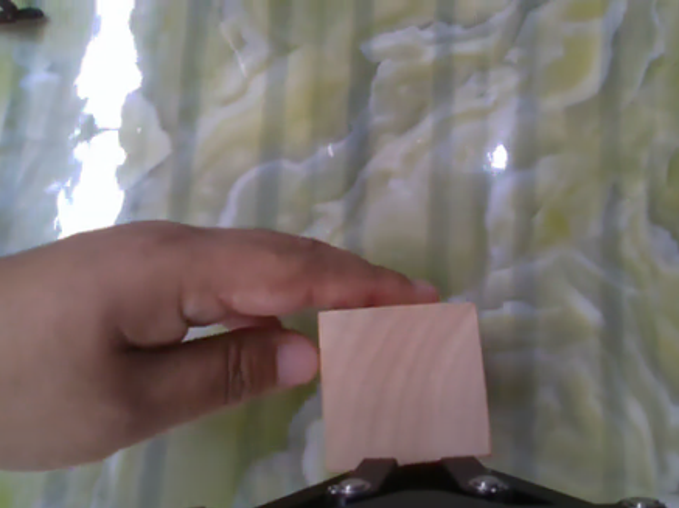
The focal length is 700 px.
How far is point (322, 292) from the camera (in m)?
0.200
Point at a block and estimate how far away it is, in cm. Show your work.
Location: (403, 359)
Edge pixels: (322, 392), (483, 380)
Size in the image = sqrt((483 - 322)**2 + (392 - 380)**2) = 161 px
Real size ~ 4.3 cm
Distance = focal length * real size / size in the image = 700 * 4.3 / 161 = 18.7 cm
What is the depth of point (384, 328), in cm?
19.2
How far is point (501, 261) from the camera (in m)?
0.321
